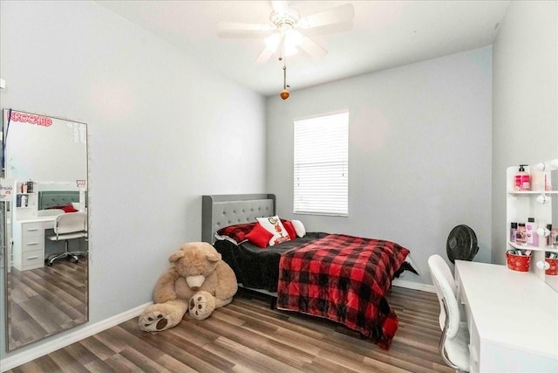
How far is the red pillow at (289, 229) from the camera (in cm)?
363.7
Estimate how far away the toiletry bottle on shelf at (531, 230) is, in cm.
173.5
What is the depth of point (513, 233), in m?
1.886
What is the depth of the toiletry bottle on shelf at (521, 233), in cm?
181.1
